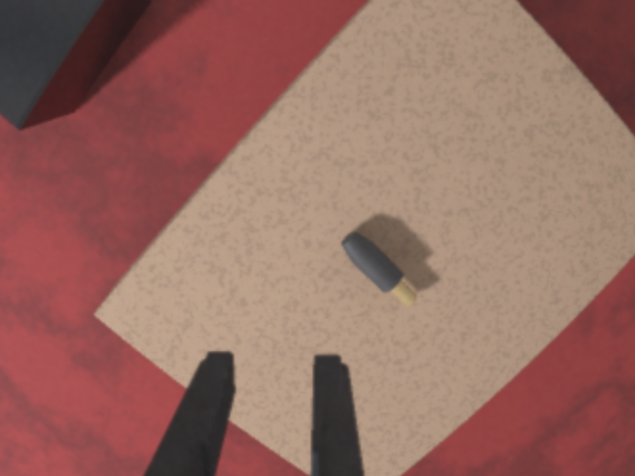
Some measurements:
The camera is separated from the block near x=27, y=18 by 172 mm.
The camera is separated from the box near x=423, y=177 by 210 mm.
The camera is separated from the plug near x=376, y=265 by 208 mm.
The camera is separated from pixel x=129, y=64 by 232 mm.
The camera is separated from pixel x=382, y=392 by 236 mm.
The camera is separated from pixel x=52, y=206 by 250 mm.
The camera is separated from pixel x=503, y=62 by 198 mm.
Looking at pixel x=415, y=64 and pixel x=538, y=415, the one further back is pixel x=538, y=415.
